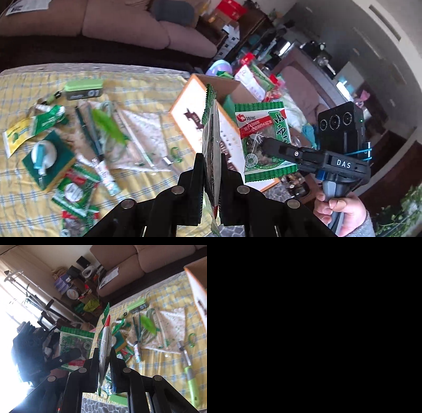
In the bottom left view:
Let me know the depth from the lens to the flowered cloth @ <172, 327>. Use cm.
Looks like 28.7 cm.
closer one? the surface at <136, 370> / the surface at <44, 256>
Pretty sure it's the surface at <136, 370>.
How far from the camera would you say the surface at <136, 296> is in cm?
Looks like 53.2 cm.
